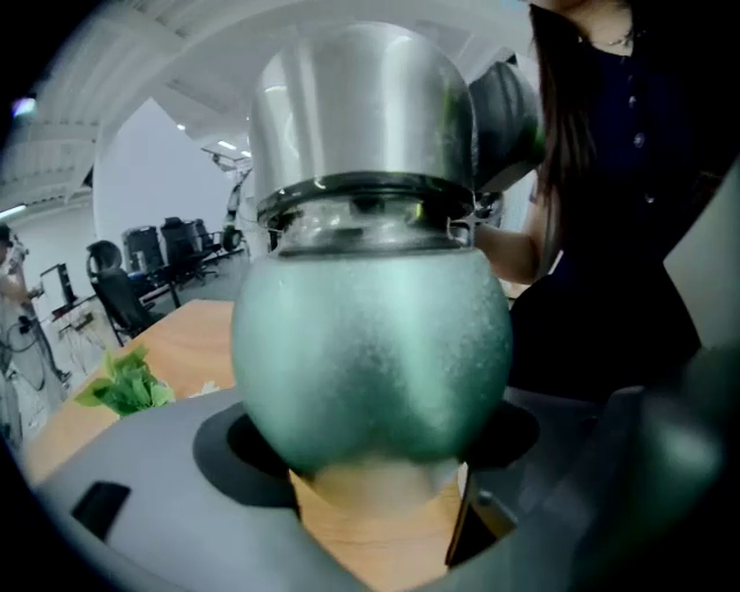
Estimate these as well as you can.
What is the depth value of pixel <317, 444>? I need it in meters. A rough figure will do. Close to 0.04 meters.
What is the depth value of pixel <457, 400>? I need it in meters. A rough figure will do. Close to 0.04 meters.
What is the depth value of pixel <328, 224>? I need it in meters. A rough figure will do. Close to 0.05 meters.
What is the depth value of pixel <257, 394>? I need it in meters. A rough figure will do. Close to 0.04 meters.
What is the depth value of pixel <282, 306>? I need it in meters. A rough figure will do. Close to 0.04 meters.
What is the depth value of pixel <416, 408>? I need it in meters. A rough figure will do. Close to 0.04 meters.
